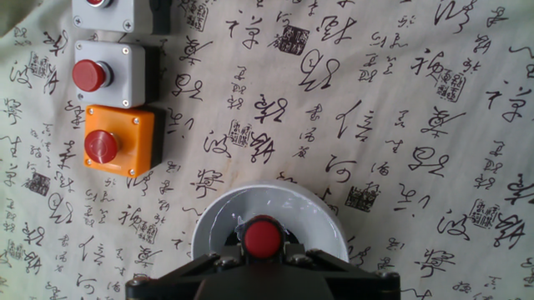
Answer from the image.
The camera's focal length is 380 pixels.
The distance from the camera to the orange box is 454 millimetres.
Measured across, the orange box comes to 94 millimetres.
